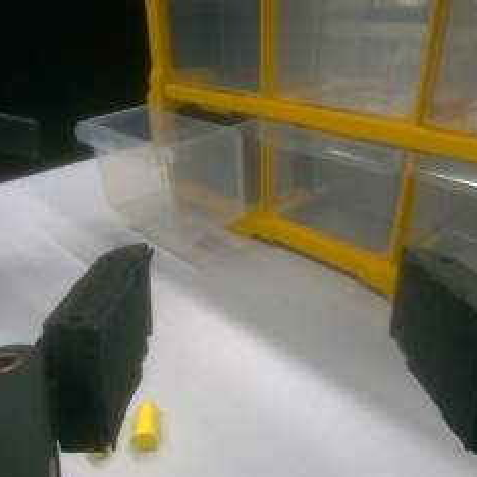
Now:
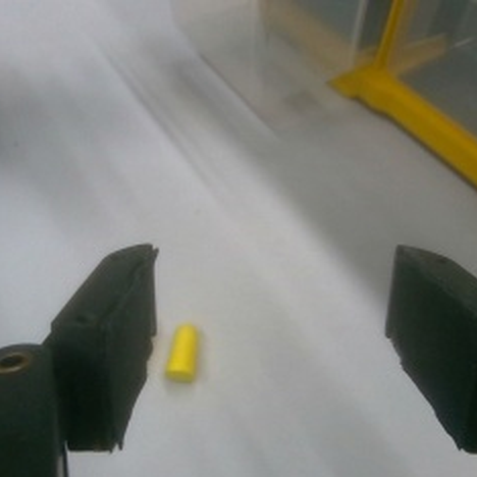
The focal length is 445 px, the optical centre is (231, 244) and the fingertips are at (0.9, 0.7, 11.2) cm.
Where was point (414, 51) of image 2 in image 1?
[286, 198]
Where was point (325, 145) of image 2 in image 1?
[237, 270]
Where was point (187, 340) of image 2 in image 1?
[148, 412]
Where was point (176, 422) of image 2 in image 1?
out of view
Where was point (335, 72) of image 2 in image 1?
[231, 219]
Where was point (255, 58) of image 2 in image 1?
[174, 223]
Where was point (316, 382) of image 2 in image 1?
[270, 432]
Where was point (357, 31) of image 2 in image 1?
[241, 191]
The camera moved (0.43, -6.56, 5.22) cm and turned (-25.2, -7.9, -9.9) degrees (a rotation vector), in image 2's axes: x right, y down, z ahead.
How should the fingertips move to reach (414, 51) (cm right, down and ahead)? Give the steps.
Same point in image 1: (286, 198)
Lens distortion: small
Corrected for the turn = (286, 198) rotated by (25.2, 7.9, 9.9) degrees = (392, -10)
Shift in y = -10 - 51 = -61 px
Pixels from centre = -10 - 244 = -254 px
Depth = (focal length * move down - pixels from centre * move ahead) / shift = (445 * (-6.56) - (-254) * 5.22) / (-61) = (-2919.2 - (-1325.88)) / (-61) = -1593.32 / (-61) = 26.1 cm
Right of the camera = (x - centre x) * depth / focal length = (414 - 231) * 26.1 / 445 = 10.7 cm
Down from the camera = (y - centre y) * depth / focal length = (51 - 244) * 26.1 / 445 = -11.3 cm
Offset = (right, down, depth) - fingertips = (10.7, -11.3, 26.1) - (0.9, 0.7, 11.2) = (9.8, -12.0, 14.9) cm
Would the fingertips close on that exact spot? no
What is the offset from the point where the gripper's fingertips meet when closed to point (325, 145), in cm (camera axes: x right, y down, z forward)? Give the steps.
Same point in image 1: (237, 270)
Lens distortion: small
Corrected for the turn = (237, 270) rotated by (25.2, 7.9, 9.9) degrees = (316, 72)
Shift in y = 72 - 145 = -73 px
Pixels from centre = 72 - 244 = -172 px
Depth = (focal length * move down - pixels from centre * move ahead) / shift = (445 * (-6.56) - (-172) * 5.22) / (-73) = (-2919.2 - (-897.84)) / (-73) = -2021.36 / (-73) = 27.7 cm
Right of the camera = (x - centre x) * depth / focal length = (325 - 231) * 27.7 / 445 = 5.9 cm
Down from the camera = (y - centre y) * depth / focal length = (145 - 244) * 27.7 / 445 = -6.2 cm
Offset = (right, down, depth) - fingertips = (5.9, -6.2, 27.7) - (0.9, 0.7, 11.2) = (5.0, -6.9, 16.5) cm
Would the fingertips close on that exact spot? no
